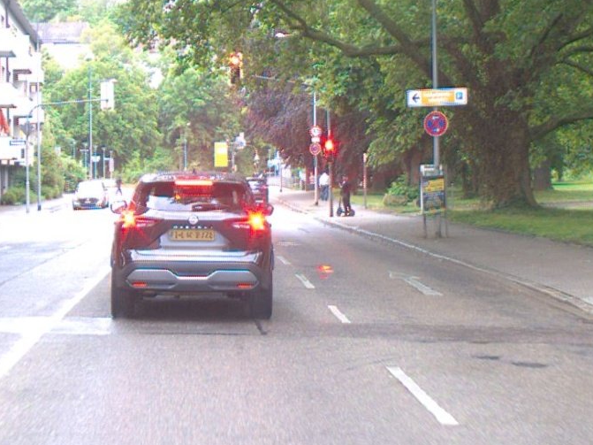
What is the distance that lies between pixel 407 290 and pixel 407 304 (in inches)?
78.1

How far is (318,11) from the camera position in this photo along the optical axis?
5517 centimetres

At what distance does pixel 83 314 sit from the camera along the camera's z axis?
53.9 ft

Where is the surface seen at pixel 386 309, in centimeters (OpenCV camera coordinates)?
(111, 102, 1778)

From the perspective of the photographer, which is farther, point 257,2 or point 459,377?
point 257,2

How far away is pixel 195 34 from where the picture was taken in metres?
48.9

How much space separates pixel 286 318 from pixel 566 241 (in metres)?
16.0

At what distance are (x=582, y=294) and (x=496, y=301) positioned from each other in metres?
1.28

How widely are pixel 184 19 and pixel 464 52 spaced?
9.49 m

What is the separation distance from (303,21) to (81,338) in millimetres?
36063

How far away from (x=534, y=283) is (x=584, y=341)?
22.6 feet

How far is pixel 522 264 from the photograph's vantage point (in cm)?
2532

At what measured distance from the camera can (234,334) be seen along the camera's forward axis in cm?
1441

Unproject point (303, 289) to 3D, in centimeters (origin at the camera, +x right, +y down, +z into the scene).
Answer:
(10, 91, 2050)

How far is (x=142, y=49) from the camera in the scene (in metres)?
47.3

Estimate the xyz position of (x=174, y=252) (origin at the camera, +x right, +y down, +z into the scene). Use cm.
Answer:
(-129, 30, 1510)

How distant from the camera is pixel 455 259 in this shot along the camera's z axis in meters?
28.3

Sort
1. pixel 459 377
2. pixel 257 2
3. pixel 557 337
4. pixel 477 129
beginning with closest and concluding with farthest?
pixel 459 377 < pixel 557 337 < pixel 477 129 < pixel 257 2

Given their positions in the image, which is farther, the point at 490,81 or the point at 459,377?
the point at 490,81

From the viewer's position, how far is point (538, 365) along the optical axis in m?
12.5

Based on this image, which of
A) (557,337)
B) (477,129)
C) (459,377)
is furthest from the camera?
(477,129)

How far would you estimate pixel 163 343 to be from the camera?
13427mm
